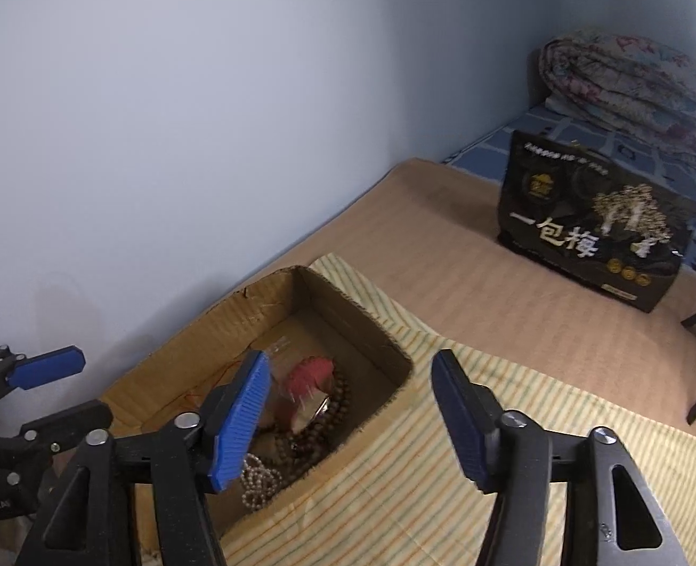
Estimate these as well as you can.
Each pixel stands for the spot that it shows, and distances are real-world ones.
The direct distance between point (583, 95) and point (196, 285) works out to 1044 mm.
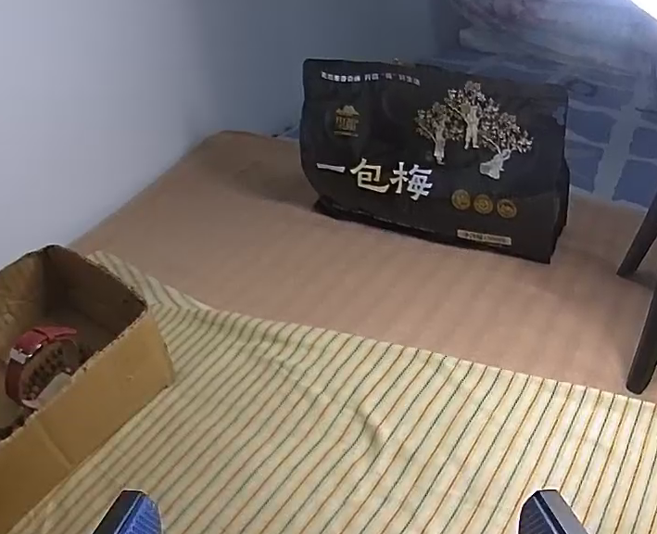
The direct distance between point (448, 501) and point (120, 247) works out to 403 mm.
